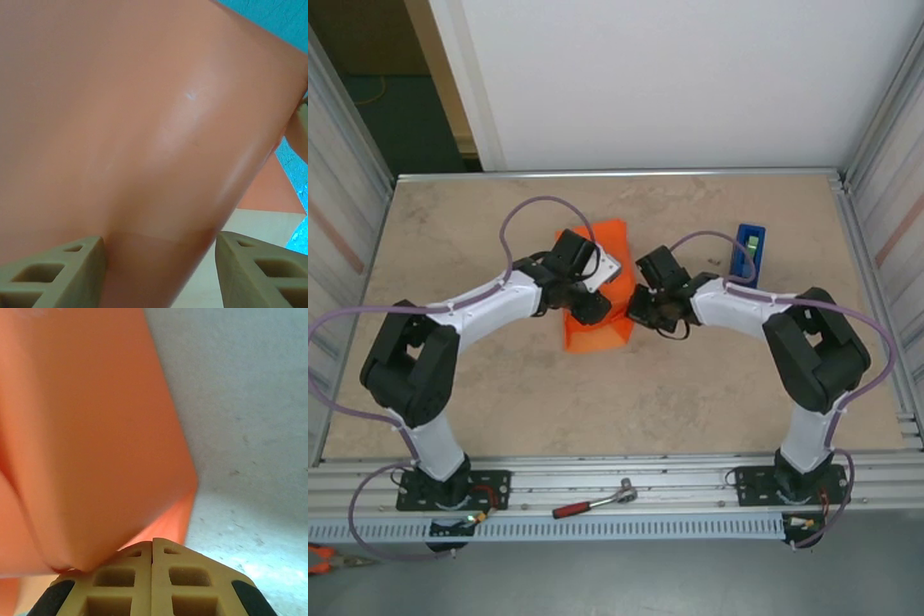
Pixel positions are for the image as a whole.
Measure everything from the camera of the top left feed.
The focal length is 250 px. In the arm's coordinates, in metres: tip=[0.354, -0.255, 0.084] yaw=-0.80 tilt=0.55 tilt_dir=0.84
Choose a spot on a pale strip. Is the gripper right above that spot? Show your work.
Pale strip: at (264, 225)
Spot straight below the gripper: (157, 243)
Offset right in the image ≈ 0.064 m
Offset up in the image ≈ -0.005 m (measured parallel to the ground, though from here the point appears above the landing spot)
Image right, in the arm's axes = (cos(yaw), sin(yaw)) = (cos(-0.80), sin(-0.80)) = (0.697, -0.717)
Image up, in the arm's axes = (-sin(yaw), cos(yaw)) = (0.717, 0.697)
Move = offset right × image right + offset up × image up = 0.064 × (0.697, -0.717) + (-0.005) × (0.717, 0.697) = (0.041, -0.049) m
New position = tip + move = (0.354, -0.255) + (0.041, -0.049) = (0.395, -0.304) m
Length of the move = √(0.041² + (-0.049)²) = 0.064 m
Lined up (within 0.02 m)? 0.064 ≥ 0.02, so no
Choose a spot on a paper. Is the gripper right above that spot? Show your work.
Paper: at (113, 115)
Spot straight below the gripper: (157, 243)
Offset right in the image ≈ -0.016 m
Offset up in the image ≈ 0.046 m
Image right, in the arm's axes = (cos(yaw), sin(yaw)) = (cos(-0.80), sin(-0.80)) = (0.697, -0.717)
Image up, in the arm's axes = (-sin(yaw), cos(yaw)) = (0.717, 0.697)
Move = offset right × image right + offset up × image up = -0.016 × (0.697, -0.717) + 0.046 × (0.717, 0.697) = (0.022, 0.044) m
New position = tip + move = (0.354, -0.255) + (0.022, 0.044) = (0.376, -0.211) m
Length of the move = √(0.022² + 0.044²) = 0.049 m
Lined up (within 0.02 m)? 0.049 ≥ 0.02, so no
